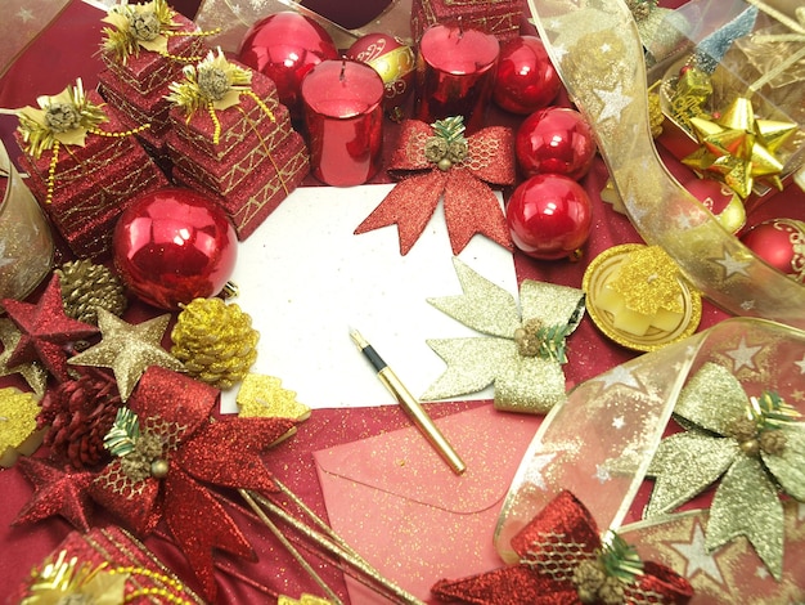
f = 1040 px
Looking at the picture, what's the actual width of the gold fountain pen? Measure in cm. Digits only.
=> 1.0
Before I go further, how long is the lit red candle @ (343, 121)? Measure in cm. Digits only.
=> 9.0
Length of the gold fountain pen (longest side)? Measure in cm. Digits only.
=> 12.0
What's the depth of the sparkling red bow ribbon @ (450, 184) in this frame? Measure in cm. Digits only.
=> 77.8
How wide is the gold glitter bow on gift @ (508, 341), for grasping purposes? Measure in cm. Digits only.
=> 11.6
Jaw opening for the lit red candle @ (343, 121)? Measure in cm. Digits only.
=> 5.5
